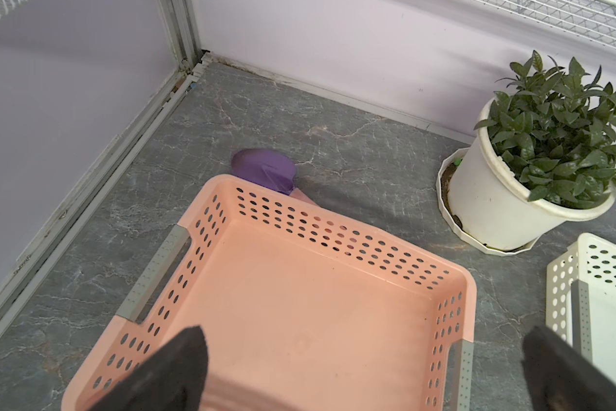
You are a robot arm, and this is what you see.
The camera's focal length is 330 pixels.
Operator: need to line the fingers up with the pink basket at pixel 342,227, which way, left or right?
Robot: left
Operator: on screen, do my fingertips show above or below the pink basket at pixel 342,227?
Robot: below
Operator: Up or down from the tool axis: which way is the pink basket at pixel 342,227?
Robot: down
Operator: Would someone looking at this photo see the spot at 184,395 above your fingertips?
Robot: no
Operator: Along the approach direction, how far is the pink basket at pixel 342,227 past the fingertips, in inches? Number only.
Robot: 9.0
